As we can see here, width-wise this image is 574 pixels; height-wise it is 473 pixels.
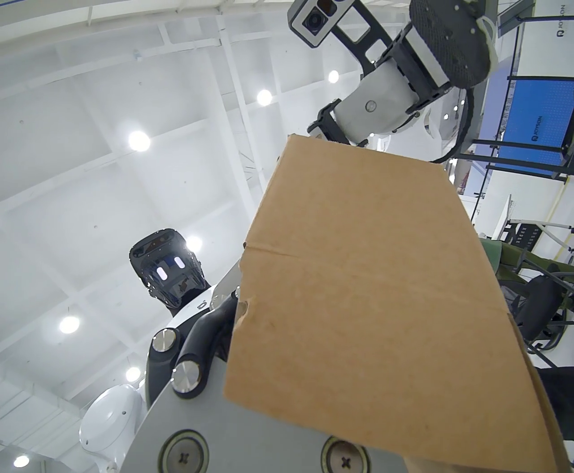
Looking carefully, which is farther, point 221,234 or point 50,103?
point 221,234

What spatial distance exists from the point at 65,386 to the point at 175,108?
485.2 cm

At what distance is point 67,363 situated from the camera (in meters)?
3.329

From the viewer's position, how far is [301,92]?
3598 millimetres

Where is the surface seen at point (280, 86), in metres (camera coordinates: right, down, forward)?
(0.157, -2.342, 3.391)

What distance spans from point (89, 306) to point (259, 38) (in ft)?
15.426

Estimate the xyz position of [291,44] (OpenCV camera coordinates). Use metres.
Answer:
(0.355, -2.998, 3.279)

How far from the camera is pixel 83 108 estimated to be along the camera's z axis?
2.431 meters

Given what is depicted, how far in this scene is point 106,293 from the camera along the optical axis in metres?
3.201

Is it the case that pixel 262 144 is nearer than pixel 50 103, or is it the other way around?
pixel 50 103

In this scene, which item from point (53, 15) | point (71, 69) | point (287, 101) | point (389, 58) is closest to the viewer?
point (389, 58)

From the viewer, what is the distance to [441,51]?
0.098 meters

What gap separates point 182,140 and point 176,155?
8.96 inches

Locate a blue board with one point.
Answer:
[538, 120]

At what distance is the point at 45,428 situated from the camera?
361.8 cm

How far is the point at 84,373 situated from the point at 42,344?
2.946 ft

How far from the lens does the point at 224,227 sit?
3691mm

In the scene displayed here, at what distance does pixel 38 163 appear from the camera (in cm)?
238.4
